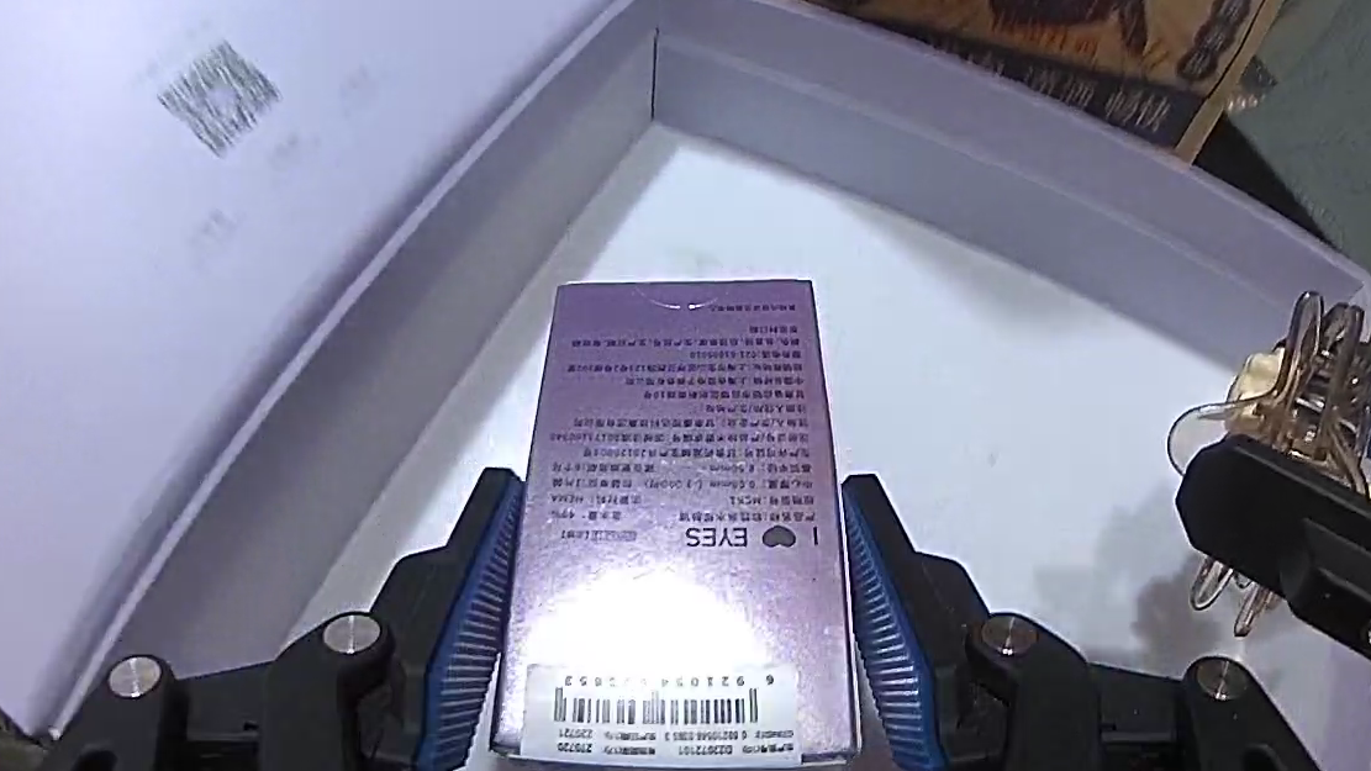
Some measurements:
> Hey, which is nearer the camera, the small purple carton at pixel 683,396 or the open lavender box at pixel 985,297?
That would be the small purple carton.
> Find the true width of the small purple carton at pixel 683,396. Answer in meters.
It's about 0.048 m across.
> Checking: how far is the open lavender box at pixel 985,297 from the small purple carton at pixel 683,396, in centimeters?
The distance is about 11.4 cm.
